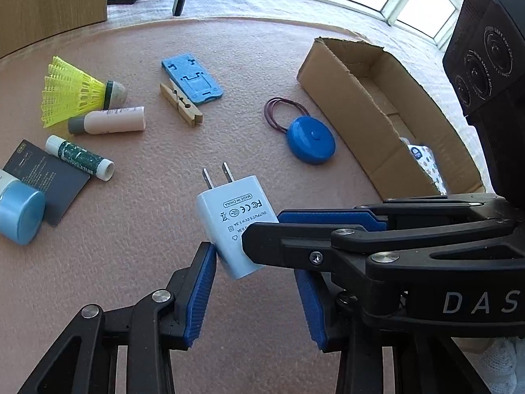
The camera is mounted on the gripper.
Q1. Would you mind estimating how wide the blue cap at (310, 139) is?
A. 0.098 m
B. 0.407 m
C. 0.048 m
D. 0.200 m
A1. C

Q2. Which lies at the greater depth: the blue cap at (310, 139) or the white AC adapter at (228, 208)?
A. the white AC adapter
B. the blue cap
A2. B

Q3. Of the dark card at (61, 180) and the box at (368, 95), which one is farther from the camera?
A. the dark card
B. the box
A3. B

